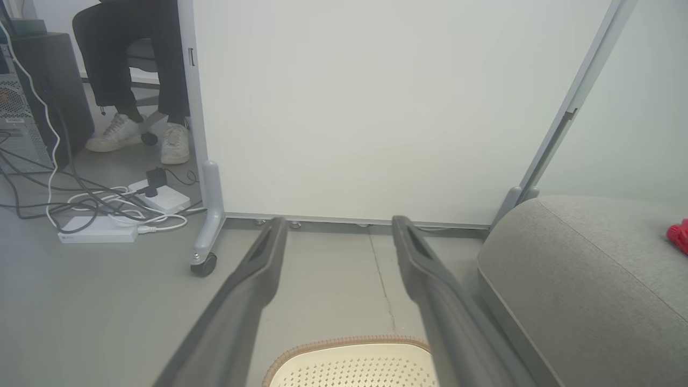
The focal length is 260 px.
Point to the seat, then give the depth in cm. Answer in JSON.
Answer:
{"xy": [580, 279], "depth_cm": 40.7}

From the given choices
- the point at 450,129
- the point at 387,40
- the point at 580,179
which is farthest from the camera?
the point at 580,179

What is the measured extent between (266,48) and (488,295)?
2.463 ft

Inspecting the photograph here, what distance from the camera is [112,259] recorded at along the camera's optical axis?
0.64 m

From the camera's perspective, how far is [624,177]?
88.6cm

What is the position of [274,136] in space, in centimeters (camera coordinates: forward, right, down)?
(65.2, -16.9, -12.3)

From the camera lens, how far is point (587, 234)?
1.424 ft

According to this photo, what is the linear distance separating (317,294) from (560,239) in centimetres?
51.9

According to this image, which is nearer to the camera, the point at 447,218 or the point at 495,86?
the point at 495,86

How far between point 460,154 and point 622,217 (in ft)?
1.24

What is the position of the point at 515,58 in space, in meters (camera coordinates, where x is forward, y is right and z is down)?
(0.624, 0.423, -0.314)

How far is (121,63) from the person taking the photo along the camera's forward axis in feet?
3.32

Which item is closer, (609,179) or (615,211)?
(615,211)

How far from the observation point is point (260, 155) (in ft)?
2.21

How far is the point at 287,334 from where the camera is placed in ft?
1.79

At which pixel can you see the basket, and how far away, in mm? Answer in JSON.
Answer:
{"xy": [349, 359], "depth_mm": 399}

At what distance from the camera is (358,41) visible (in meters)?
0.56

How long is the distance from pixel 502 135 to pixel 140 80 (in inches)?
64.66

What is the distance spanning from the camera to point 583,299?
1.299 feet
